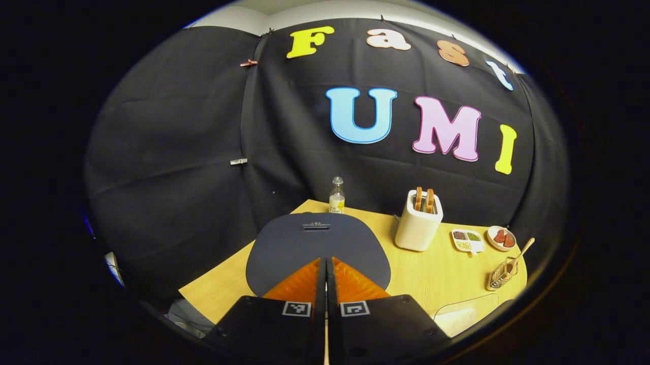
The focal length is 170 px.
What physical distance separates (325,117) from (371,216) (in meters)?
0.569

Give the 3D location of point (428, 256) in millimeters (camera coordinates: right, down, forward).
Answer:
(328, 264, 418)

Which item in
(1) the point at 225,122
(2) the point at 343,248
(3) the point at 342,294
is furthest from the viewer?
(1) the point at 225,122

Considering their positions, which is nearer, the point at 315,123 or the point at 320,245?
the point at 320,245

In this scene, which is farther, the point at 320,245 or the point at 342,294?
the point at 320,245

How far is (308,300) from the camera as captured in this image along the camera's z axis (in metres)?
0.077

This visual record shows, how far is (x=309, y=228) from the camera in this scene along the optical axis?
24.8 cm

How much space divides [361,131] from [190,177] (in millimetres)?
838

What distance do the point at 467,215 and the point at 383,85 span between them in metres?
0.859

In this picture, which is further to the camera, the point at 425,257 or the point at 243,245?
the point at 243,245

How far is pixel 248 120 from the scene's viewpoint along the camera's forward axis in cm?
80.0

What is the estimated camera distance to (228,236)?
77.3 centimetres

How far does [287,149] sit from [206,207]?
554mm

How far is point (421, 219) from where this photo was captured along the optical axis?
0.418 metres

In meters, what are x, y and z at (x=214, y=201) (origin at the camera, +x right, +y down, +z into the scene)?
(-0.591, 0.089, 0.693)

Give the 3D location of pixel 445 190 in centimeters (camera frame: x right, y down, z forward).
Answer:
(56.1, 2.8, 64.9)

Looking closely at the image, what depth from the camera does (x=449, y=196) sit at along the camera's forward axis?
0.648 metres

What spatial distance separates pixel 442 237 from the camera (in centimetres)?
50.6

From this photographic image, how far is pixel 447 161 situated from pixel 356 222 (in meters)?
0.633

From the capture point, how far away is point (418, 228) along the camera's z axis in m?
0.426

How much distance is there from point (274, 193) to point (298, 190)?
171 mm

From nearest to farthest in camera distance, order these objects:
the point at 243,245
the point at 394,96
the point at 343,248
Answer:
the point at 343,248 < the point at 394,96 < the point at 243,245

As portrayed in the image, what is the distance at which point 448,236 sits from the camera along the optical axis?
0.504 metres
